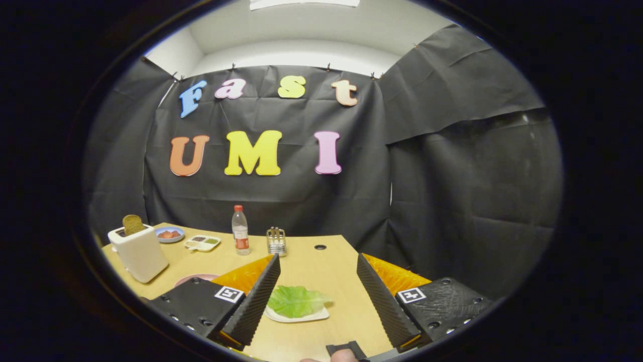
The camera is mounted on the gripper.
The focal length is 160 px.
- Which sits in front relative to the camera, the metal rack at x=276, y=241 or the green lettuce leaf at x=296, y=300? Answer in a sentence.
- Of the two, the metal rack at x=276, y=241 and the green lettuce leaf at x=296, y=300, the one nearest the camera is the green lettuce leaf.
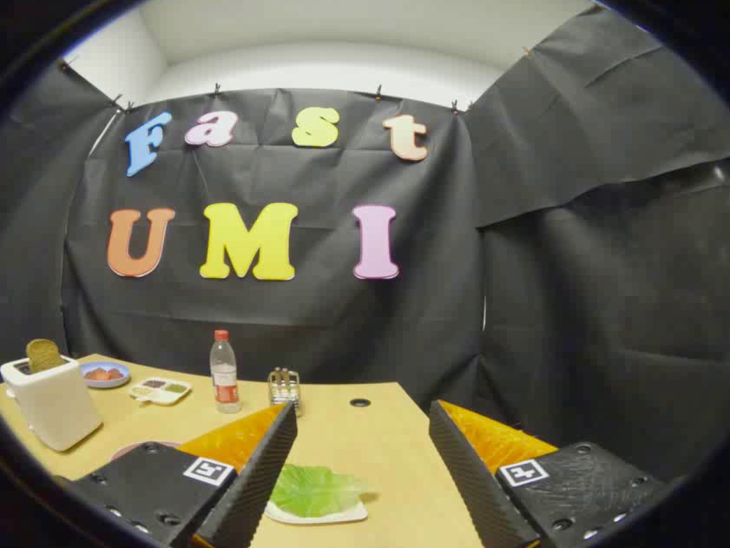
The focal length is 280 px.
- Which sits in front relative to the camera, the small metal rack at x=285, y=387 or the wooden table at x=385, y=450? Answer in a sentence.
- Of the two, the small metal rack at x=285, y=387 and the wooden table at x=385, y=450, the one nearest the camera is the wooden table.
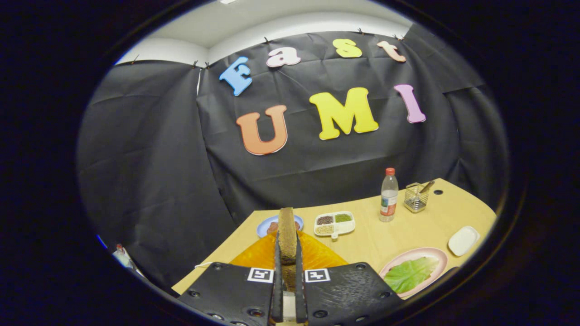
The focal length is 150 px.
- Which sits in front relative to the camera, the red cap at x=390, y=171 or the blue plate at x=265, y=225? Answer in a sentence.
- Of the two, the red cap at x=390, y=171 and the blue plate at x=265, y=225, the one nearest the camera is the red cap.
